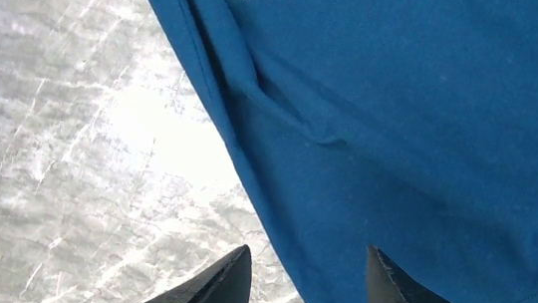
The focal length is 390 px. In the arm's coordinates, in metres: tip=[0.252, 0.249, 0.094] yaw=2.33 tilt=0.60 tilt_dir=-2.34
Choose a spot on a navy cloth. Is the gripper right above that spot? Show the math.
Navy cloth: at (433, 117)
Going straight down, the gripper lands at: (318, 202)
Gap right in the picture ~ 0.064 m
Gap up in the picture ~ 0.048 m
Picture right, in the arm's axes = (cos(yaw), sin(yaw)) = (cos(2.33), sin(2.33)) = (-0.688, 0.725)
Picture up, in the arm's axes = (-sin(yaw), cos(yaw)) = (-0.725, -0.688)
Move = gap right * picture right + gap up * picture up = 0.064 * (-0.688, 0.725) + 0.048 * (-0.725, -0.688) = (-0.079, 0.013) m
Target = tip + move = (0.252, 0.249) + (-0.079, 0.013) = (0.173, 0.262) m
Length of the move = sqrt((-0.079)**2 + 0.013**2) = 0.080 m
Lined up (within 0.02 m)? 0.080 >= 0.02, so no
